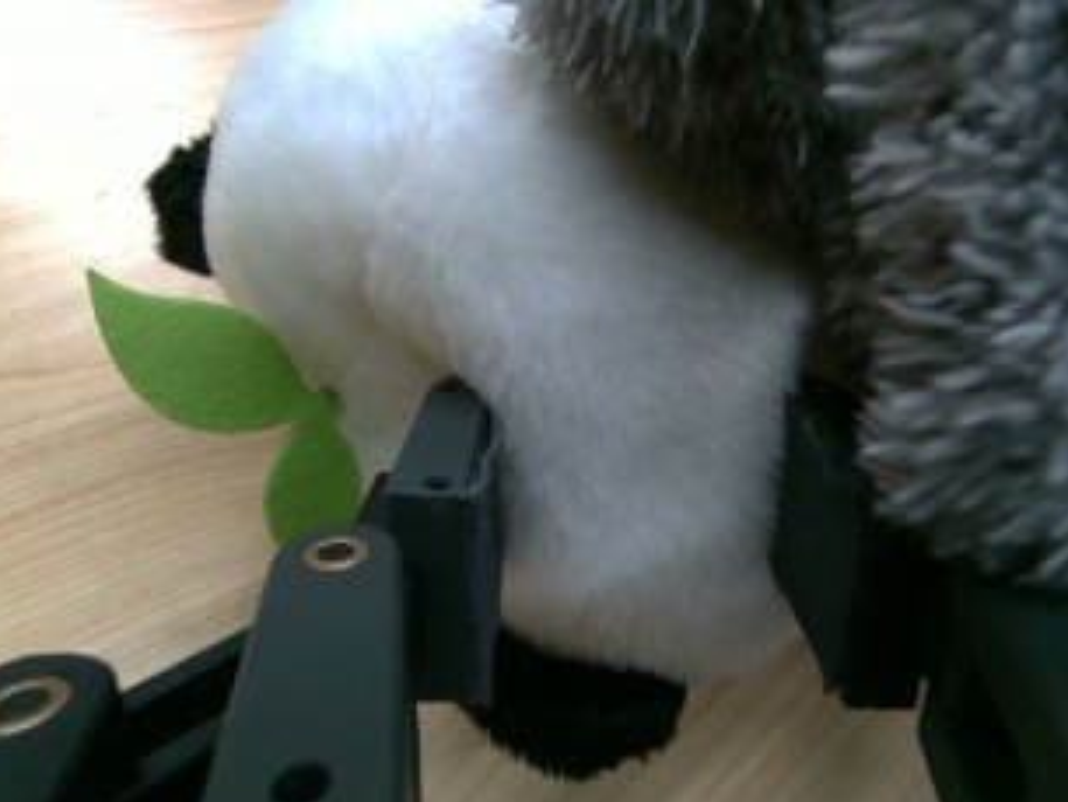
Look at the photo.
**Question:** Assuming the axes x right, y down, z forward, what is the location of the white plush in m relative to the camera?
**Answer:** -0.013, -0.023, 0.094

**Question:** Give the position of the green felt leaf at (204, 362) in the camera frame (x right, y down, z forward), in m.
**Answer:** -0.052, -0.008, 0.113

